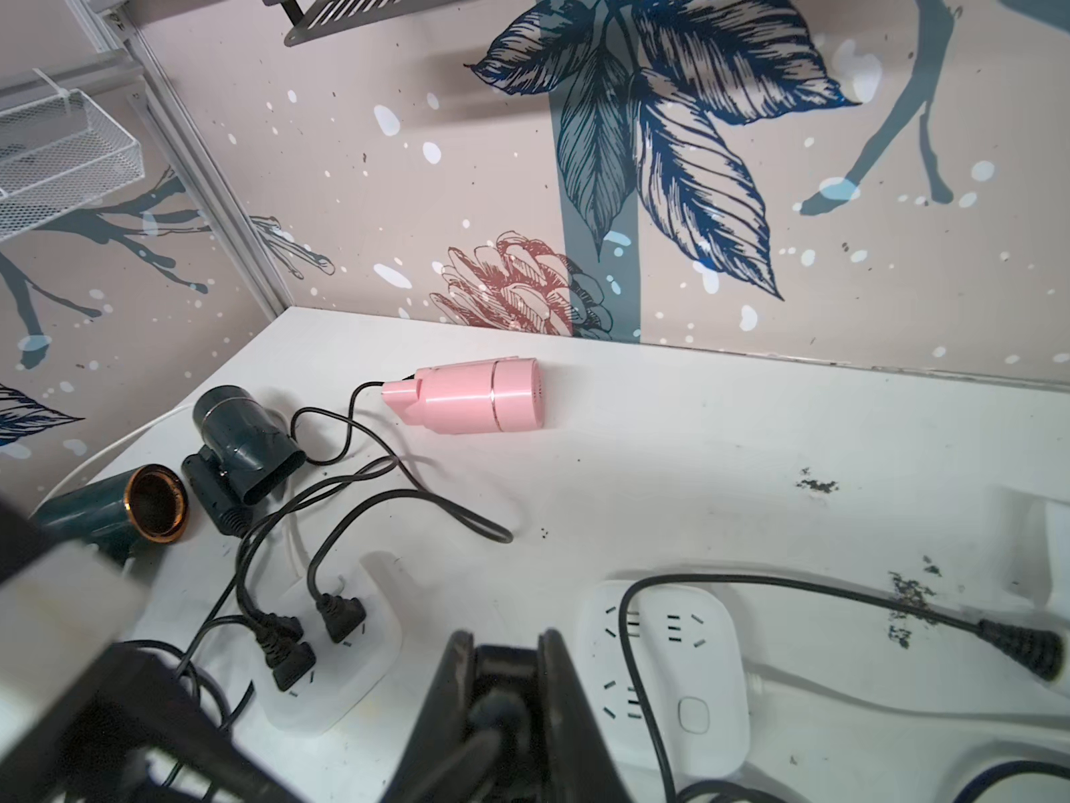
Prompt: Scanning the photo from top to bottom, which of the black plug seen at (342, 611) or the pink blow dryer would you reach first?
A) the black plug
B) the pink blow dryer
Response: B

Prompt: If the camera pans left, does the white power strip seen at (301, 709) leave the frame earlier or later than whatever is at the centre right now?
A) later
B) earlier
Response: A

Prompt: If the camera photo were rotated 360 degrees, which side of the white power strip would the pink blow dryer appear on: right or left?
A) right
B) left
Response: A

Prompt: If the items were listed from top to bottom as they appear in the image, would the black plug come before the pink blow dryer?
A) no
B) yes
Response: A

